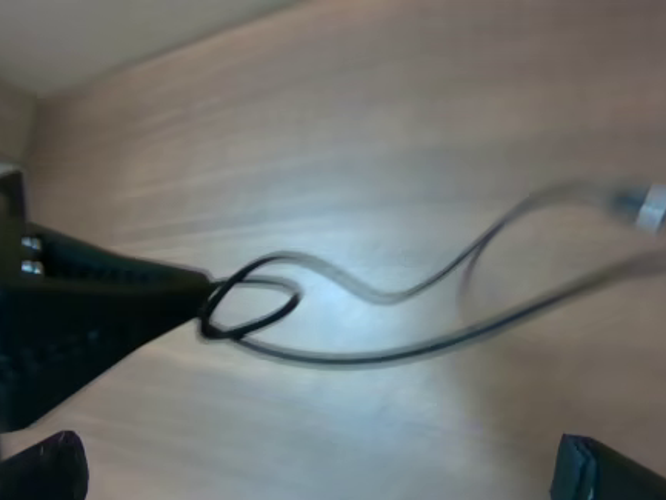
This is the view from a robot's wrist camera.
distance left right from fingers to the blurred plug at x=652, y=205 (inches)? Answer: Right 7.5 inches.
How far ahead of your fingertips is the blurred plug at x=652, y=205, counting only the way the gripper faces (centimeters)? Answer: 21.1 centimeters.
